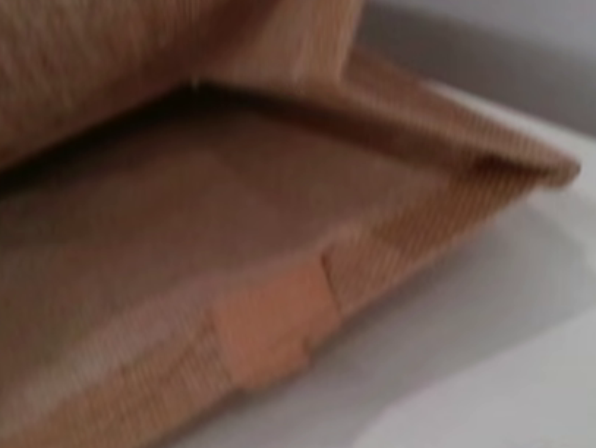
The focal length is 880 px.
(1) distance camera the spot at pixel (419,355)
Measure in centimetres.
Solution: about 26.0cm
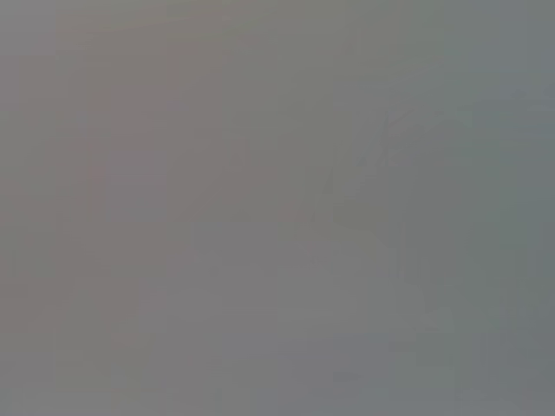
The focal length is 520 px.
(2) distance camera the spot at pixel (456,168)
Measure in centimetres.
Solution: about 29.9cm
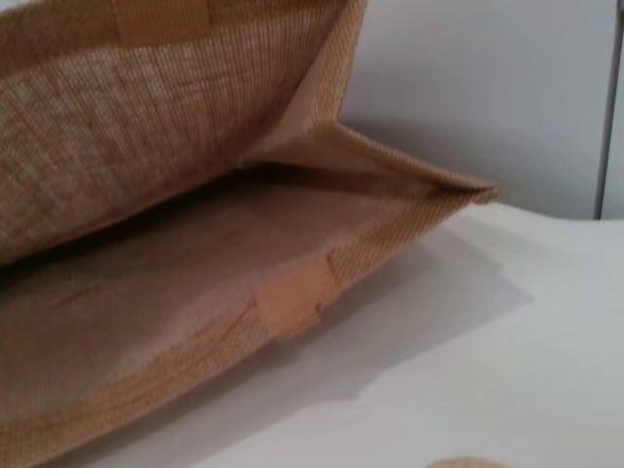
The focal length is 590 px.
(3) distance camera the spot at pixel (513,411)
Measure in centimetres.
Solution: about 21.4cm
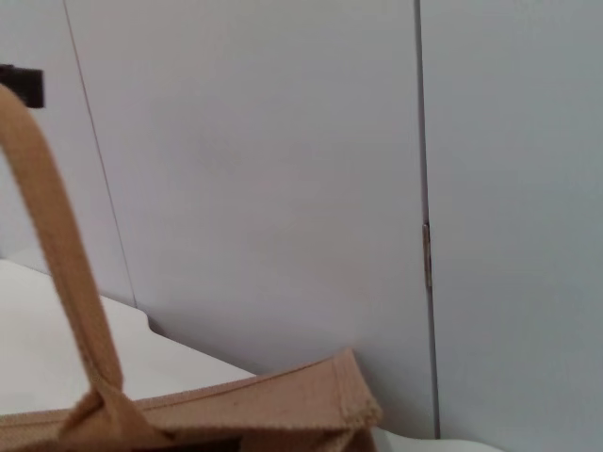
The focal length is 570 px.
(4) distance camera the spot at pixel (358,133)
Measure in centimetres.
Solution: about 40.2cm
